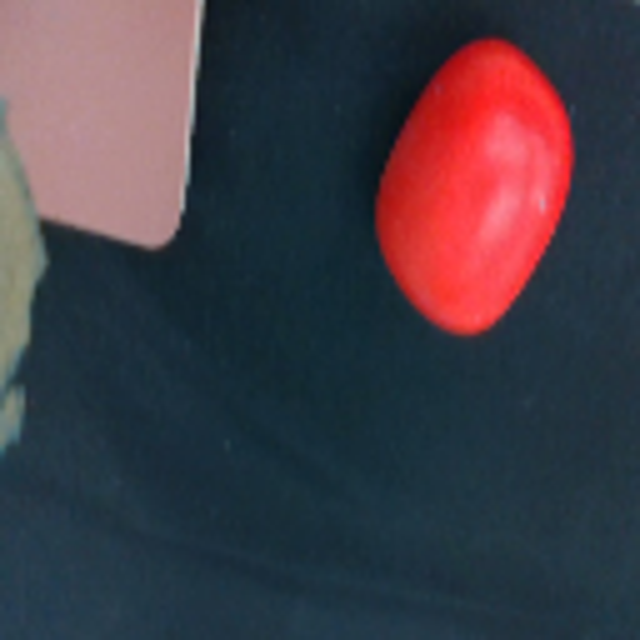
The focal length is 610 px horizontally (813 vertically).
Operator: Would the point at (x=157, y=207) be more than 3 inches from the camera in this shot?
Robot: Yes
Operator: I want to know how far the tomato at (x=477, y=182) is from the camera.
Robot: Roughly 6.1 inches.
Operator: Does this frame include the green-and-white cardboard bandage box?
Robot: No
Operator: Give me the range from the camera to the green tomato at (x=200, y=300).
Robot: This photo doesn't show any green tomato.
